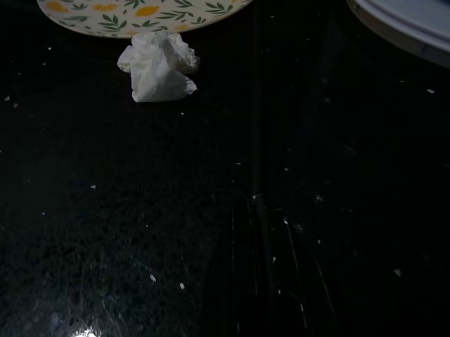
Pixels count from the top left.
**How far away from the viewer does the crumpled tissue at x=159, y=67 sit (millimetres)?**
163

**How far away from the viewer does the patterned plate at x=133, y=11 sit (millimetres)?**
235

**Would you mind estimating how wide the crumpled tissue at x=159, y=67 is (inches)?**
2.1

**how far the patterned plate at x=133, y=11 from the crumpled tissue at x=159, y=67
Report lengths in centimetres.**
10.9

